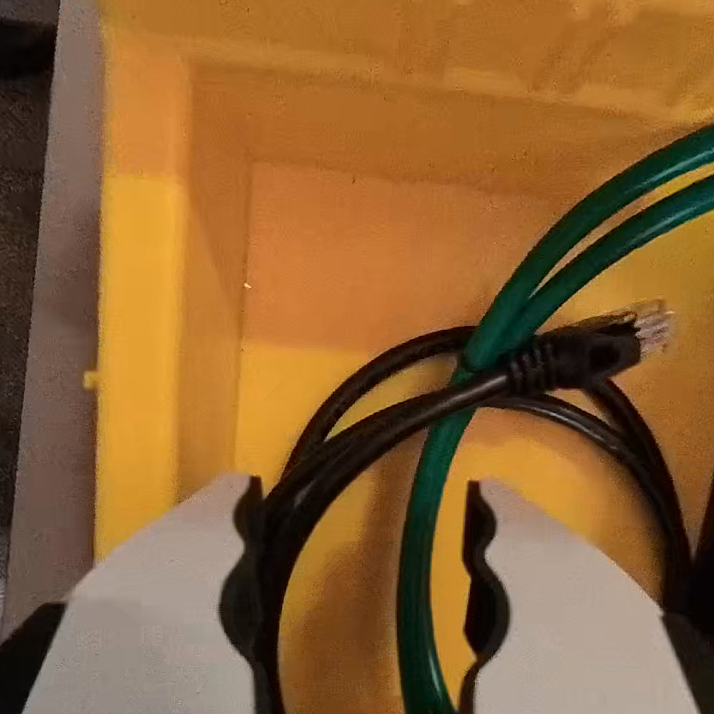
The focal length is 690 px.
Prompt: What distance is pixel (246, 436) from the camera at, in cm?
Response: 18.2 centimetres

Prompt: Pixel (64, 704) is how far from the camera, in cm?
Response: 7.2 centimetres

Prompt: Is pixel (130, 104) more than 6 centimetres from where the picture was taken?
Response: yes

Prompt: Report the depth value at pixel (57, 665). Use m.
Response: 0.077 metres

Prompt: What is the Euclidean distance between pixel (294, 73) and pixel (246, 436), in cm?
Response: 8.4 centimetres

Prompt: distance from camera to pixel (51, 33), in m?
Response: 0.882 metres

